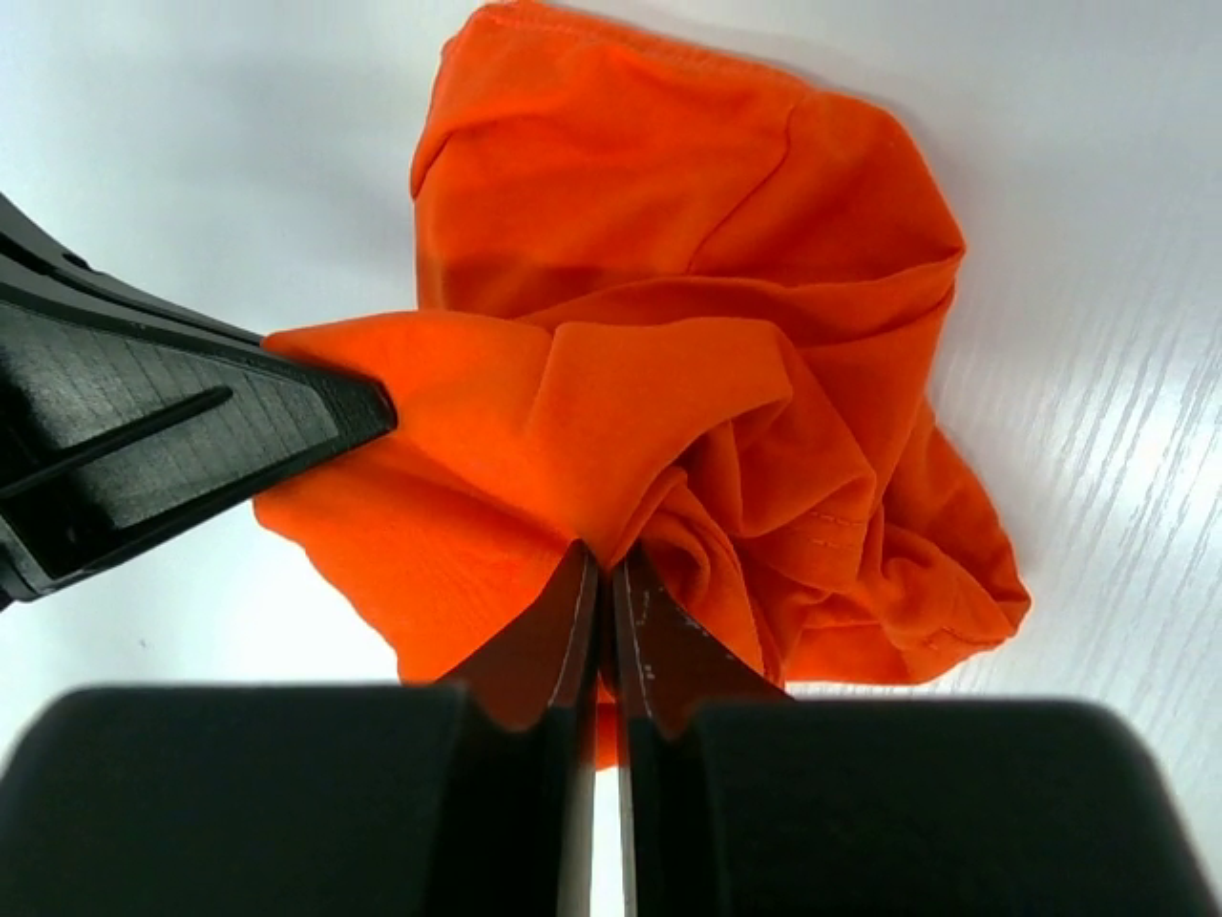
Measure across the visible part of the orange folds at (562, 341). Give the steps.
True span: about 15.9 cm
Opposite edges: (268, 338), (936, 345)
Apparent span = sqrt((936 - 268)^2 + (345 - 338)^2) = 668 px
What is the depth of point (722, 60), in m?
0.189
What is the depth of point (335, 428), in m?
0.173
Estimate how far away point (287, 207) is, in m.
0.297
